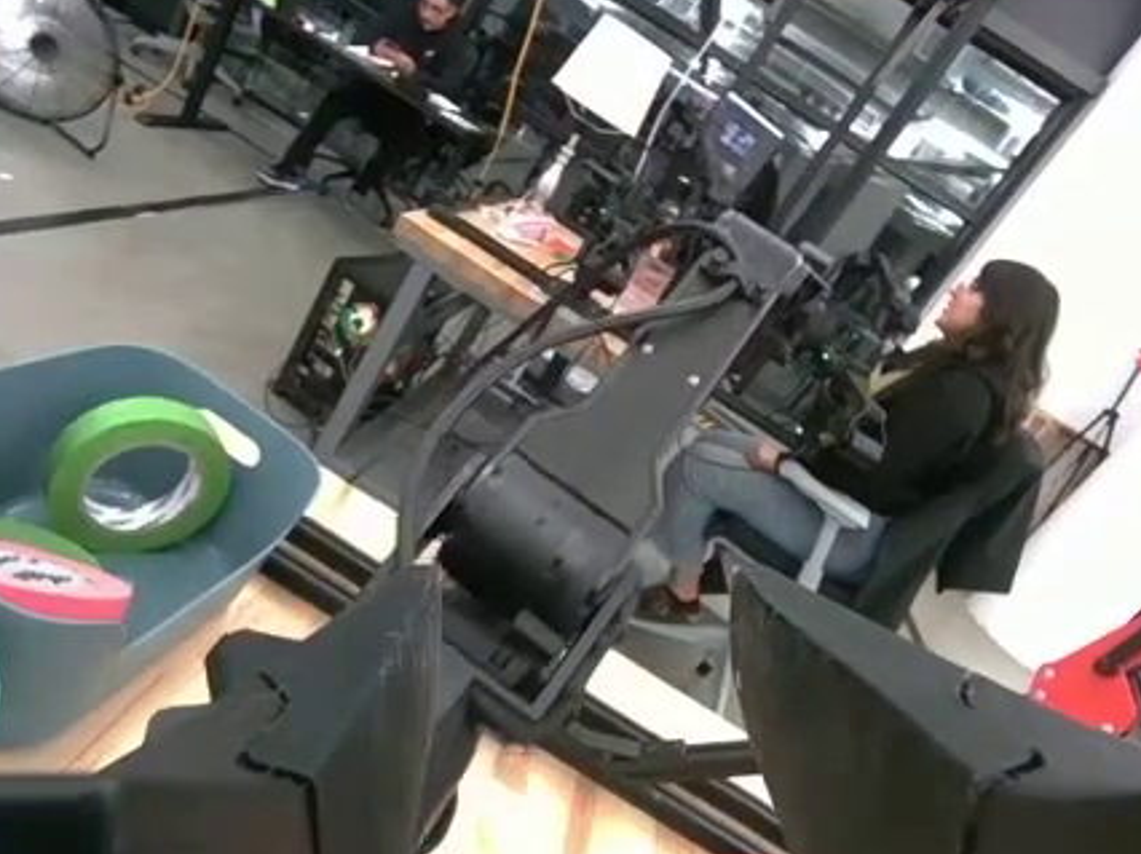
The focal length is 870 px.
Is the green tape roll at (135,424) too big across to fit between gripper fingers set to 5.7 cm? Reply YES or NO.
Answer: YES
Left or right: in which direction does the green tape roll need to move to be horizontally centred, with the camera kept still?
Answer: right
